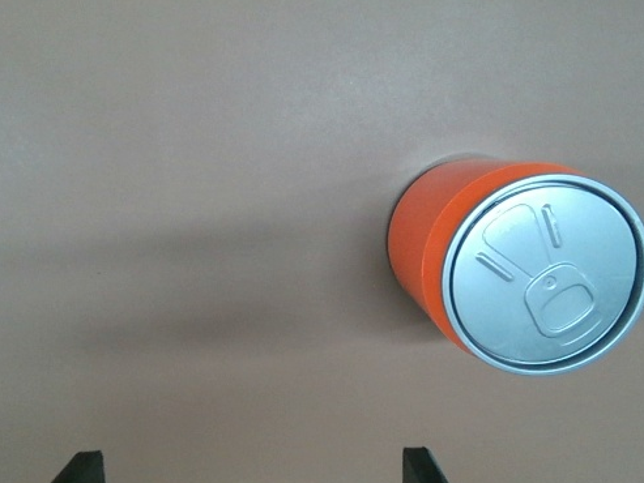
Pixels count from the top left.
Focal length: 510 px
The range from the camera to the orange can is 39.5 cm.
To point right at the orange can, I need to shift 19.9 cm to the right and 4.4 cm up.
